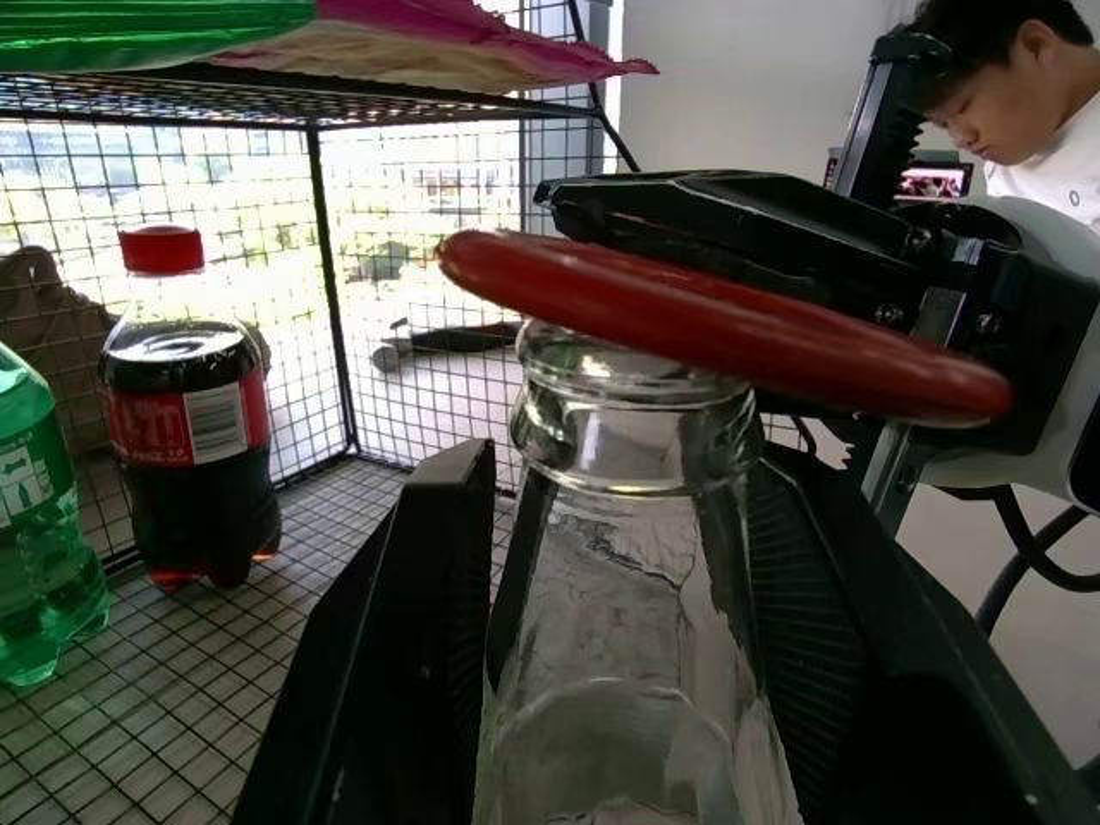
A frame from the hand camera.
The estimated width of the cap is 0.019 m.
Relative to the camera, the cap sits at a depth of 0.263 m.
